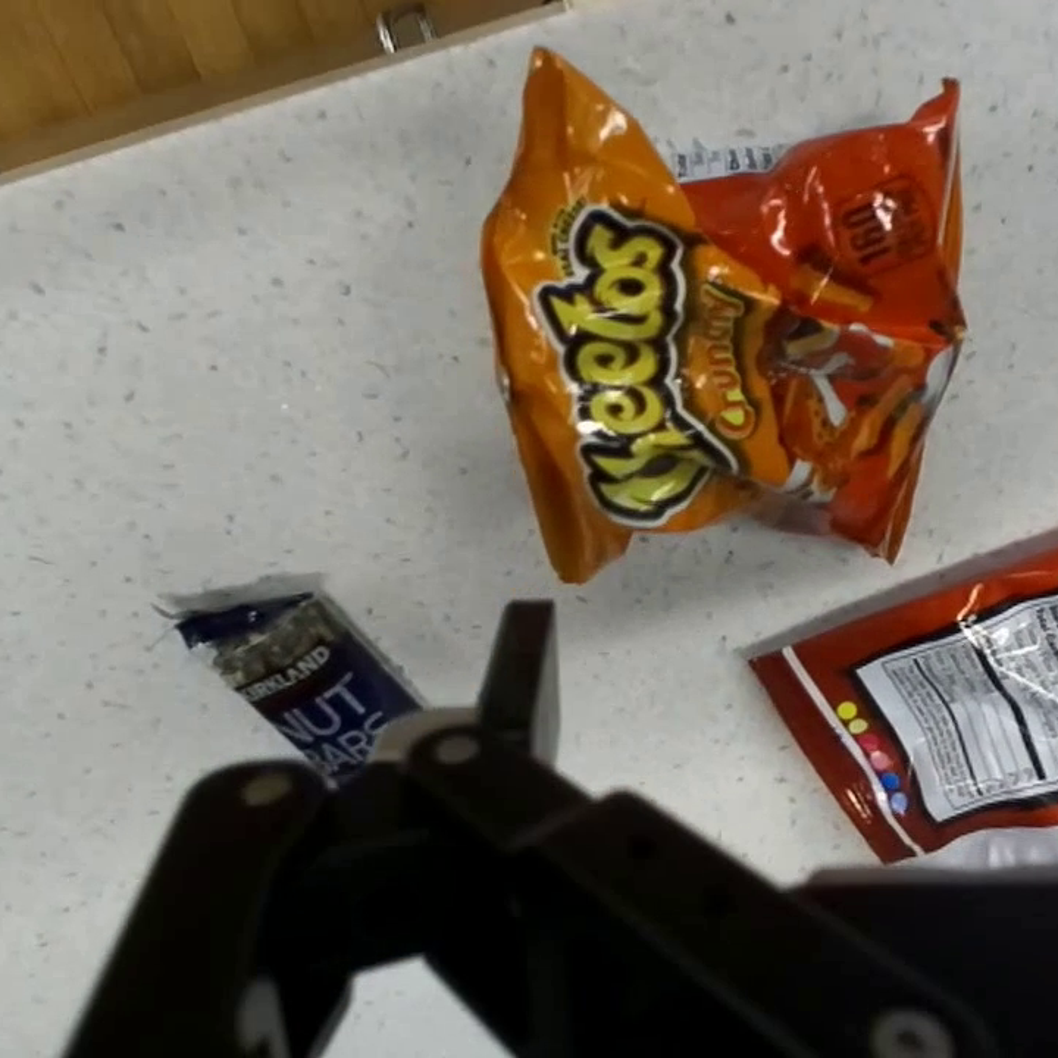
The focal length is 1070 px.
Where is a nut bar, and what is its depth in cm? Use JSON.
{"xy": [307, 678], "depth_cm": 28.8}
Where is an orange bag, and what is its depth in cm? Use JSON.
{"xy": [714, 346], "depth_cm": 21.4}
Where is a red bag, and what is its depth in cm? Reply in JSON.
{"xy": [1021, 689], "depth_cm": 28.7}
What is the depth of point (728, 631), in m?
0.308
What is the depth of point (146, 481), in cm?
27.8
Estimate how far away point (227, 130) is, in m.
0.234
